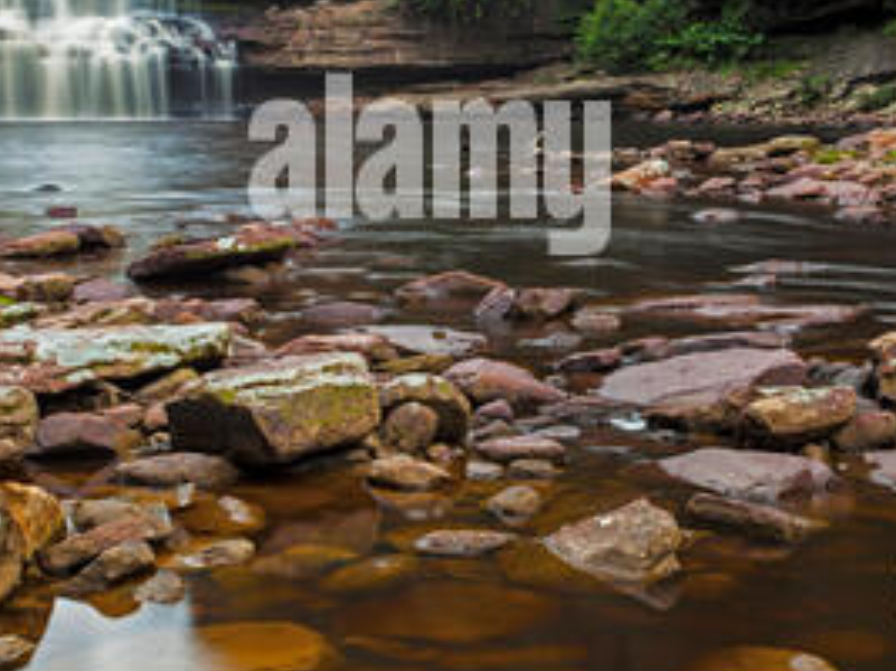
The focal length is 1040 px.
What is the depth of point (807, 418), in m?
3.381
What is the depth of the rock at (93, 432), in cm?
347.4
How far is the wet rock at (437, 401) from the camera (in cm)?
353.7
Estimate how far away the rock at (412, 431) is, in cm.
345.9
